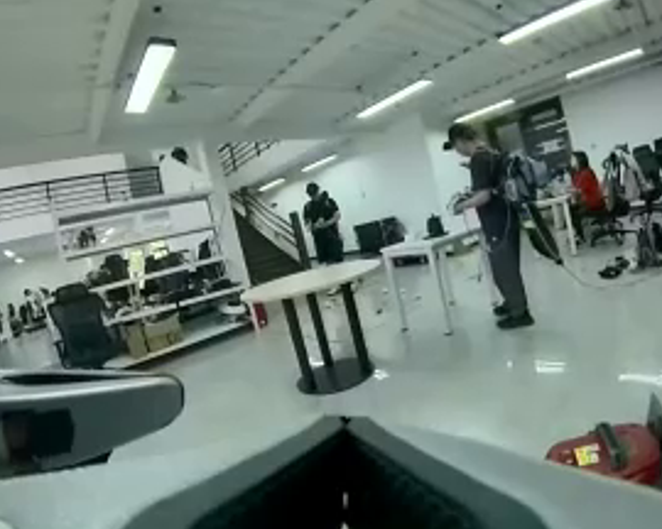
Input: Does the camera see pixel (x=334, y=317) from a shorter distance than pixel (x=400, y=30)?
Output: no
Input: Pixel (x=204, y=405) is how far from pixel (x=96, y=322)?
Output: 5.0 ft
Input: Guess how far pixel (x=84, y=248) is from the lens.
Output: 11.7 ft
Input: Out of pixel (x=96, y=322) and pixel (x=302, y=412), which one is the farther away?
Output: pixel (x=96, y=322)
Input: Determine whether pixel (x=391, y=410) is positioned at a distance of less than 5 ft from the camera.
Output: no
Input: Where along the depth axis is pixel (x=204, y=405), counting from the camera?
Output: 8.6 ft
